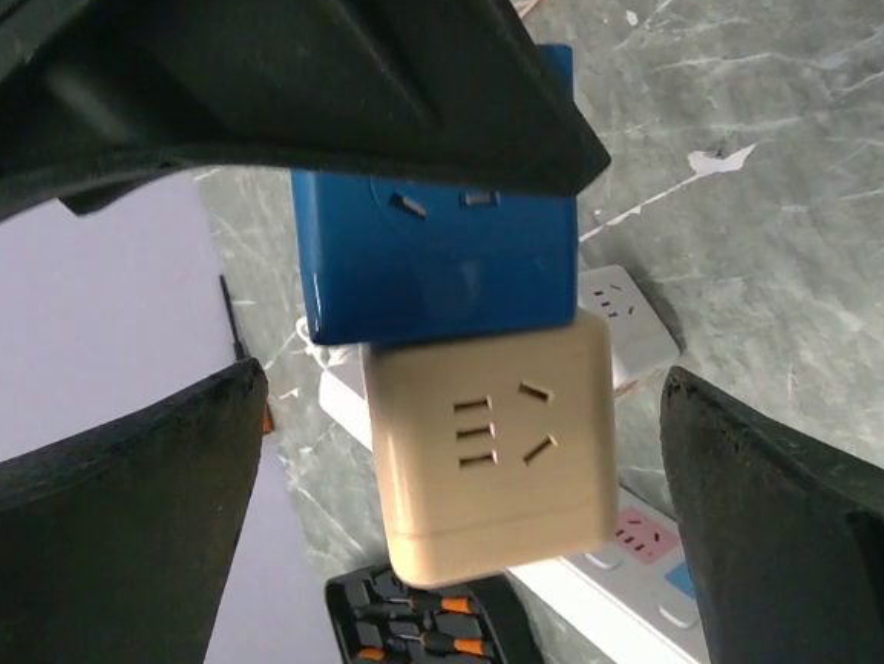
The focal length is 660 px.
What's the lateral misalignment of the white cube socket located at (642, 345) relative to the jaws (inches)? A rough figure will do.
right 3 inches

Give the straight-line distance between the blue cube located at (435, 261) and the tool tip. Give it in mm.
29 millimeters

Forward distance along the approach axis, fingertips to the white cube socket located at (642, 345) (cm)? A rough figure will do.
10 centimeters

